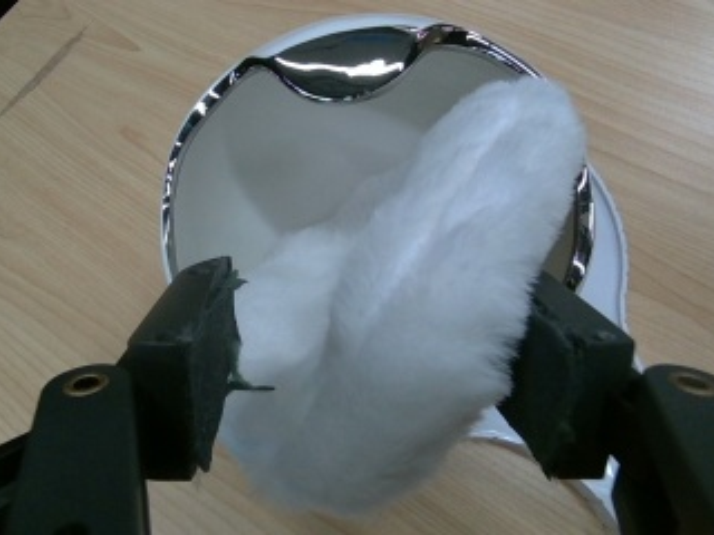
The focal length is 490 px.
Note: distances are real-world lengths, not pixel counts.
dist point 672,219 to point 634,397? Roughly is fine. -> The distance of point 672,219 from point 634,397 is about 195mm.
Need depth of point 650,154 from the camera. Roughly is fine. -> The photo places point 650,154 at a depth of 243mm.
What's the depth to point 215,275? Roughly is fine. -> Point 215,275 sits 90mm from the camera.
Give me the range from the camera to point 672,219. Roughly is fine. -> The camera is separated from point 672,219 by 231mm.
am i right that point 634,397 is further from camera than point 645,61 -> No
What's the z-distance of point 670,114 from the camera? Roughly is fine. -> Along the camera's viewing axis, point 670,114 is 250mm out.
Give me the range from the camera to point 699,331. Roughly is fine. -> Point 699,331 is at a depth of 212mm.
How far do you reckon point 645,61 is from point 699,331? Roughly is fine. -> From point 645,61 to point 699,331 it is 143mm.
